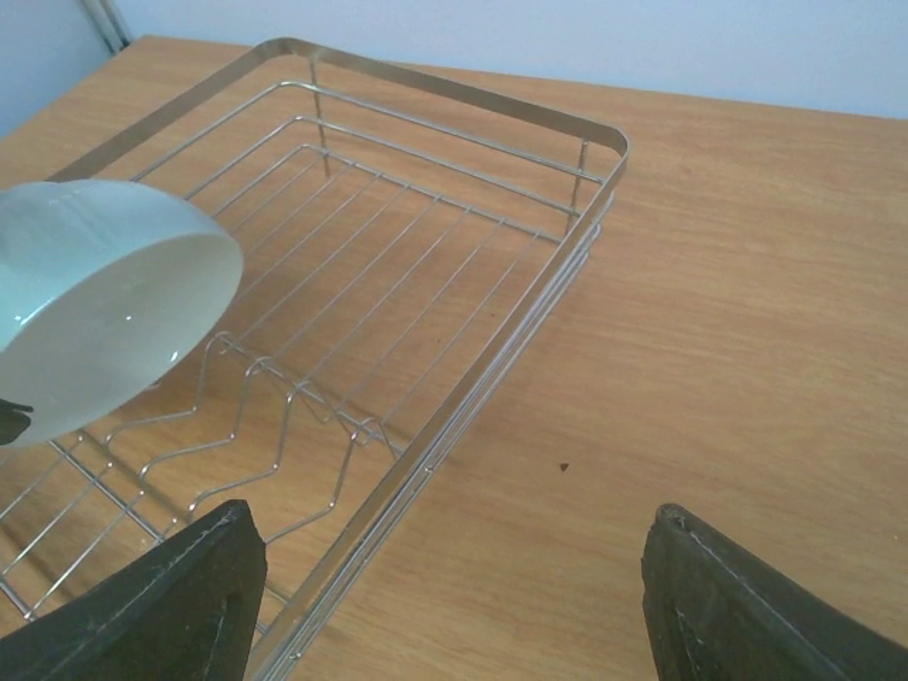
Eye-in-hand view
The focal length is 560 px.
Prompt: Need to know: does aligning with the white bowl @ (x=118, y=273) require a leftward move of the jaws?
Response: Yes.

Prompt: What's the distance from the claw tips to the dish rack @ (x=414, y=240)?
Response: 37.0 centimetres.

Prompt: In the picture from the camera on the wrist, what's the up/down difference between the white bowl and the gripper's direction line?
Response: 1.0 centimetres up.

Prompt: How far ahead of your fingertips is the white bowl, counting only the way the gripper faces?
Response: 10.5 centimetres.

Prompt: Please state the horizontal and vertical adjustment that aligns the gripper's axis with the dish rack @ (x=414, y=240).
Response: 3.2 centimetres left, then 5.4 centimetres down.

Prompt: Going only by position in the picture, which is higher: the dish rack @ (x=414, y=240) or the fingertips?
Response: The dish rack @ (x=414, y=240).

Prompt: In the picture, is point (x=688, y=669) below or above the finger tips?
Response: Below.

